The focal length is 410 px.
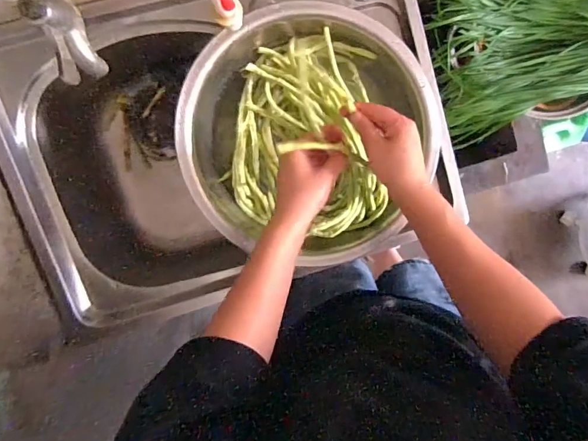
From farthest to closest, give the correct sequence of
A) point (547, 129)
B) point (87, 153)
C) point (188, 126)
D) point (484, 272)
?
point (547, 129)
point (87, 153)
point (188, 126)
point (484, 272)

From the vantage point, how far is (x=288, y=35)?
0.566 meters

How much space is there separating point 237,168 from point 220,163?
0.125 ft

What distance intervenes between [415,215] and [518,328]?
0.463 feet

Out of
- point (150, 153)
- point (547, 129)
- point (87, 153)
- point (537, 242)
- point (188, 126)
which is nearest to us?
point (188, 126)

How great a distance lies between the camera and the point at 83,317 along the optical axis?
2.080 feet

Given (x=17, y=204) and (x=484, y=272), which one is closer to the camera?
(x=484, y=272)

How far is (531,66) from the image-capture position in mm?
648

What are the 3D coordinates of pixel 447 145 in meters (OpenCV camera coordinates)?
(0.226, -0.109, 0.560)

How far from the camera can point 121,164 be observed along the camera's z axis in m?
0.749

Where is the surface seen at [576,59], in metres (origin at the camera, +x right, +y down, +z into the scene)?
(0.497, -0.283, 0.628)

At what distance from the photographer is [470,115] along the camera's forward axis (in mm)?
679

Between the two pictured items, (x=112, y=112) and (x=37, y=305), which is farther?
(x=112, y=112)

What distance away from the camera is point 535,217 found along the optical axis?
1.258 metres

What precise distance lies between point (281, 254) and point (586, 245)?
1280 mm

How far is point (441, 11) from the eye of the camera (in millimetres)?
626

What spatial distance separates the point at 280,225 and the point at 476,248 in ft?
0.650

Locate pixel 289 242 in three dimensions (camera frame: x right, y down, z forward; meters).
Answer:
(-0.001, 0.022, 0.431)

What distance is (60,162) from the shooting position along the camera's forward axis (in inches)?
25.17

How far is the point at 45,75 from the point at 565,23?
0.828m

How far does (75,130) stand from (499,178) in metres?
0.834

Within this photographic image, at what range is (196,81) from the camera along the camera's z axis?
0.516 meters

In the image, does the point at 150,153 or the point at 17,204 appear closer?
the point at 17,204
